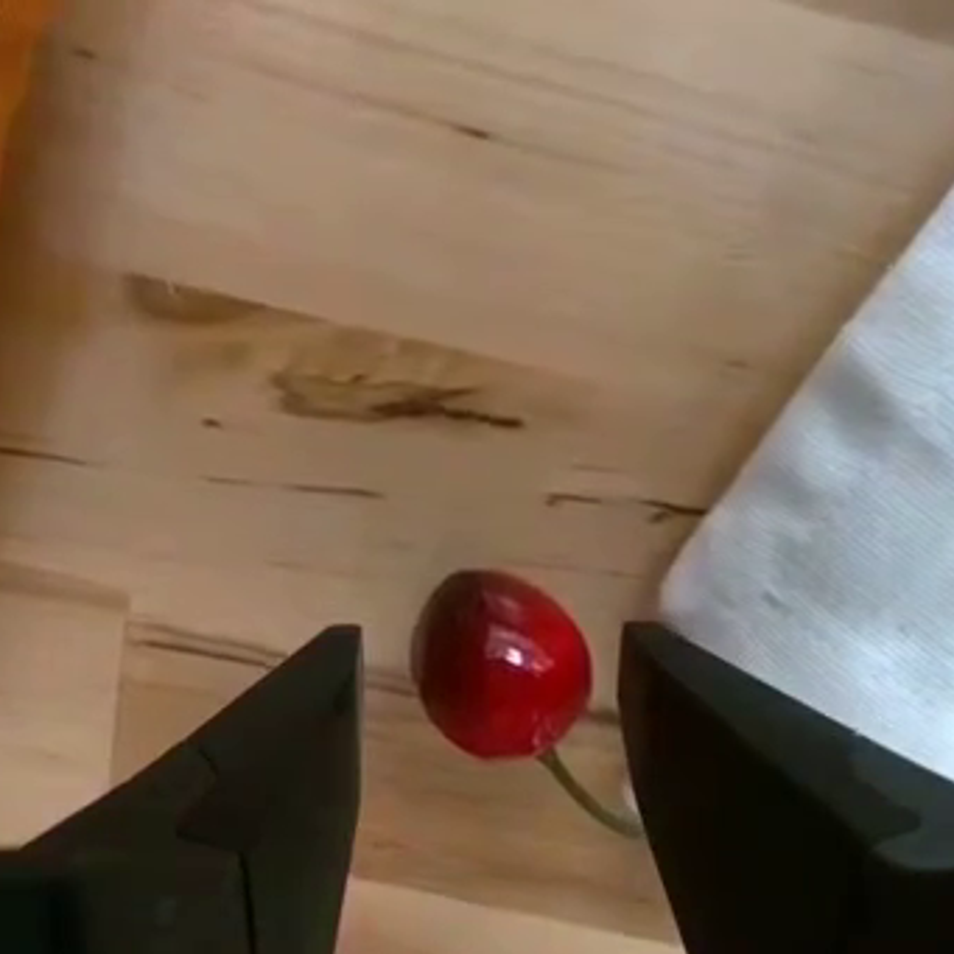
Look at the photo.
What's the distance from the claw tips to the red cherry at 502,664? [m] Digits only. 0.004
